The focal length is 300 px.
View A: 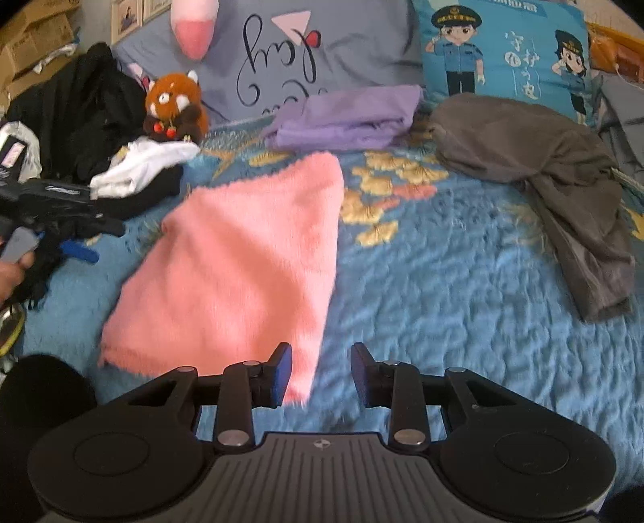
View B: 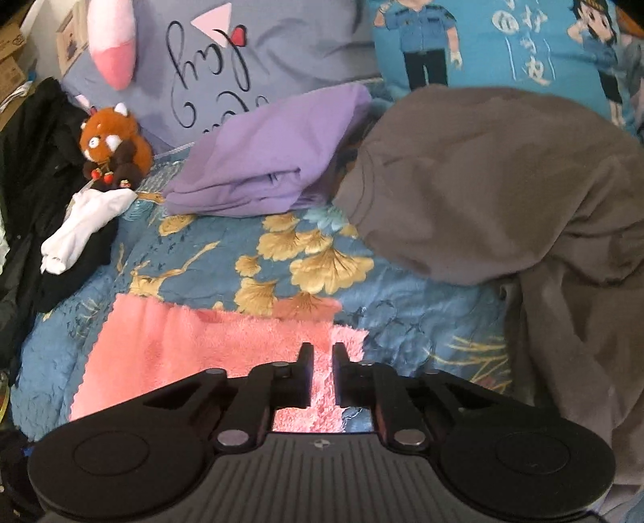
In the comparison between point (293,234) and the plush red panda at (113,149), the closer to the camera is point (293,234).
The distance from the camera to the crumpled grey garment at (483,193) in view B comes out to 19.1 cm.
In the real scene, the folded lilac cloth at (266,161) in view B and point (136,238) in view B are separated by 37.6 cm, point to point.
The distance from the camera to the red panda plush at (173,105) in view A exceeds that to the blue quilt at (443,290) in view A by 33.6 cm.
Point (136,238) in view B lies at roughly 48.1 cm from the camera.
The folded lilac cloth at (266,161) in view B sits 25.5 cm from the camera.
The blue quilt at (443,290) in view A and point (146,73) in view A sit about 104.2 cm from each other.
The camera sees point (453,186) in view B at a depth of 20.1 cm.
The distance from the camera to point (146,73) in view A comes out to 66.3 cm.
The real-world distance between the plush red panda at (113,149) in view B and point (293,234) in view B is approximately 54.7 cm.
